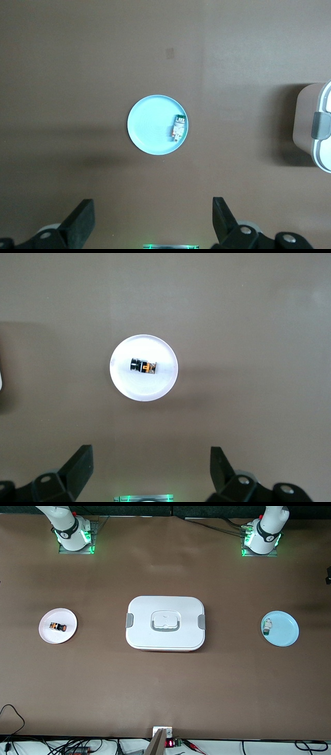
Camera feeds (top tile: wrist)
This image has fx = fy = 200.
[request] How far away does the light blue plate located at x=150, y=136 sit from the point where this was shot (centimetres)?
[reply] 63.1
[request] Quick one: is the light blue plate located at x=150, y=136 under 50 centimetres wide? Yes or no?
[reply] Yes
